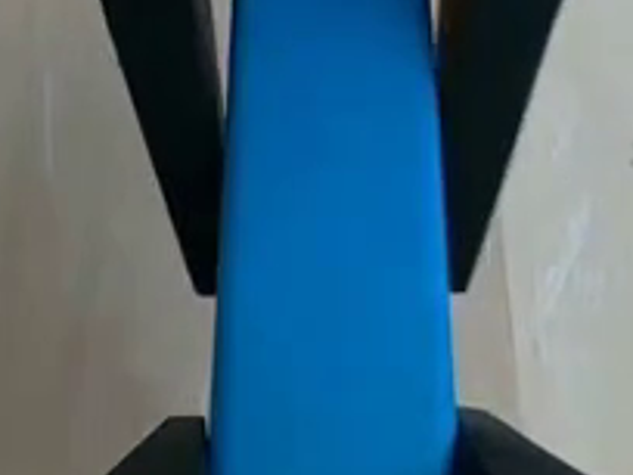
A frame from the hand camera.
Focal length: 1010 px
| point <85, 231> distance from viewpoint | 8.6 inches |
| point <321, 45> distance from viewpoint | 4.9 inches |
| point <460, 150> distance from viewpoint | 4.9 inches |
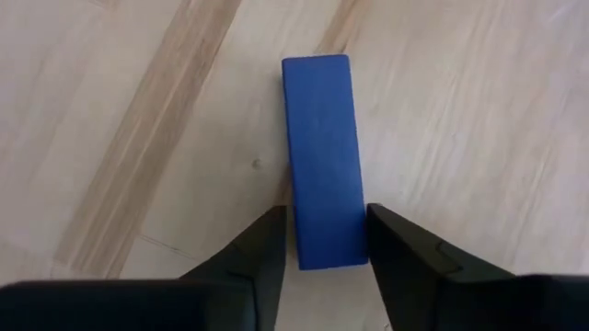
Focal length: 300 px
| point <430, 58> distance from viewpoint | 4.9 inches |
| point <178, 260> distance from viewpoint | 4.5 inches |
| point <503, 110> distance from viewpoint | 4.8 inches |
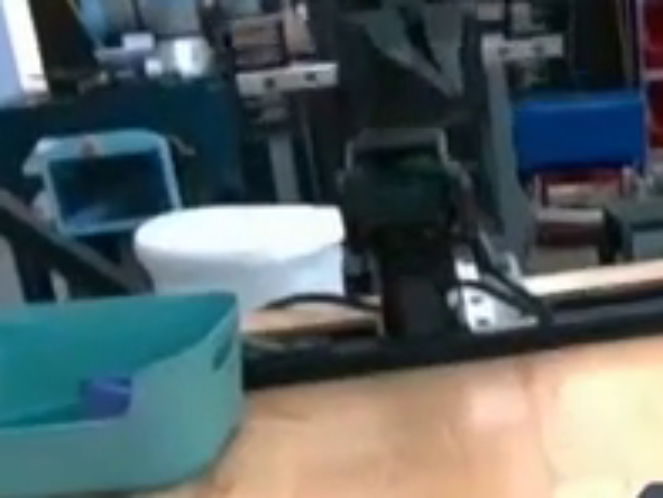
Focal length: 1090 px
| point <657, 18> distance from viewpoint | 142.7 inches |
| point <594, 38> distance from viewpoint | 149.3 inches |
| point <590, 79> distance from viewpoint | 149.9 inches |
